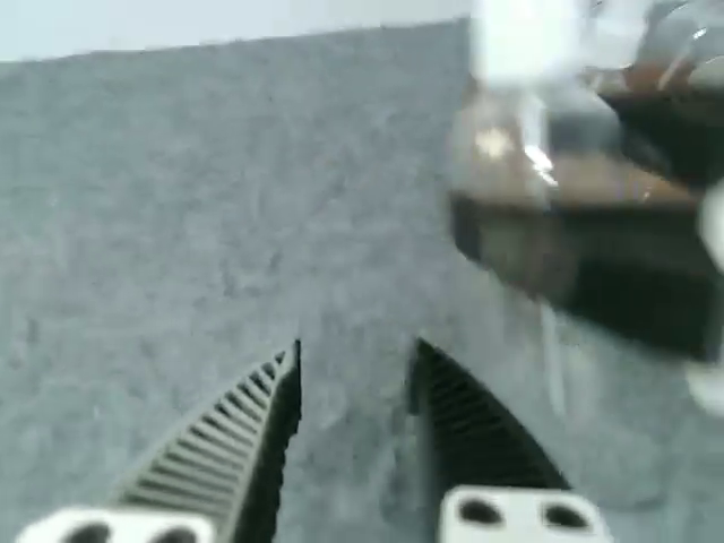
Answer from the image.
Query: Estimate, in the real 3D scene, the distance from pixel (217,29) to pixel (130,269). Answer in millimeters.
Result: ~286 millimetres
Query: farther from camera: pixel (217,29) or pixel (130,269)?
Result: pixel (217,29)
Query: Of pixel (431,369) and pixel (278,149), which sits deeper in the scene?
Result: pixel (278,149)
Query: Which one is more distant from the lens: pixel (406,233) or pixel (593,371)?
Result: pixel (406,233)
